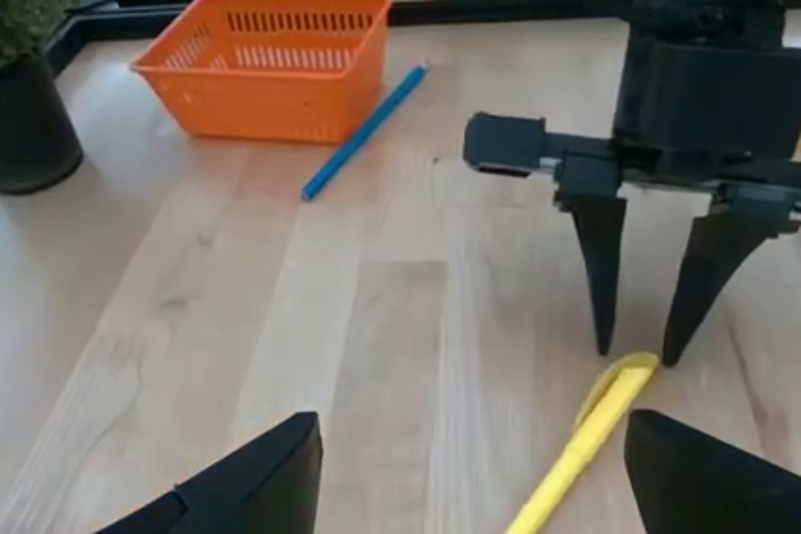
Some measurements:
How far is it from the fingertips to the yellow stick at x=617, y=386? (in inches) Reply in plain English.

Straight-line range from the fingertips to the yellow stick at x=617, y=386: 7.0 inches.

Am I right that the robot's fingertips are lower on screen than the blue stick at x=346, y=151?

Yes.

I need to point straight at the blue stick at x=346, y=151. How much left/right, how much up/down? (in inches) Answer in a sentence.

Before approaching the blue stick at x=346, y=151, the arm must first move 2.5 inches left and 1.3 inches up.

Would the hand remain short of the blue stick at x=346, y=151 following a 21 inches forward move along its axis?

No

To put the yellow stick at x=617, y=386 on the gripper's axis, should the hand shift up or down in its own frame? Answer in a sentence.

To aim directly at the yellow stick at x=617, y=386, the end effector must shift, in its own frame, down.

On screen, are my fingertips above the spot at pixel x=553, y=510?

Yes.

